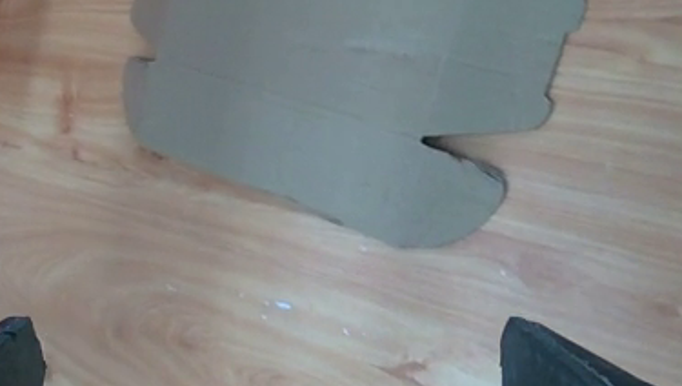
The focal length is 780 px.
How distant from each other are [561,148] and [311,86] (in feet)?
0.41

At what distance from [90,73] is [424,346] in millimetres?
276

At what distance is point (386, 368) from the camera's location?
358 millimetres

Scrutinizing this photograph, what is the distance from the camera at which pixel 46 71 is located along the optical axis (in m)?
0.51

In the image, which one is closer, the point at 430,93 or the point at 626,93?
the point at 626,93

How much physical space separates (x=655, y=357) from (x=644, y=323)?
0.01 meters

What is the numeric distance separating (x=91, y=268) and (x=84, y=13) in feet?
0.53

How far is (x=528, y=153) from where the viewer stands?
0.33 m

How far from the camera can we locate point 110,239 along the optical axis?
463mm

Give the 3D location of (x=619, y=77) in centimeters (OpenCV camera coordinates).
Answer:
(10.7, -4.4, 31.5)

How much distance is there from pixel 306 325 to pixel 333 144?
0.292ft

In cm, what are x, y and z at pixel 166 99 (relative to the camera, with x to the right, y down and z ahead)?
(-9.9, -5.2, 43.7)

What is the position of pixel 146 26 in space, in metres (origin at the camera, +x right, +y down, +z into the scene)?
(-0.114, -0.097, 0.454)

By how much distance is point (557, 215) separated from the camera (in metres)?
0.32

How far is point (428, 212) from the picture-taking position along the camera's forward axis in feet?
1.15

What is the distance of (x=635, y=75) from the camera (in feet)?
1.02

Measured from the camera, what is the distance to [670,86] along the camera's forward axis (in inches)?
12.01

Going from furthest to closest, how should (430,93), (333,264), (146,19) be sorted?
(146,19) > (333,264) > (430,93)

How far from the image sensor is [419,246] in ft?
1.16

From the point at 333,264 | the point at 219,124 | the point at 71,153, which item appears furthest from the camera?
the point at 71,153

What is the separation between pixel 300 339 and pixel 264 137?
0.10 meters

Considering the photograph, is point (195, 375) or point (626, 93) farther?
point (195, 375)
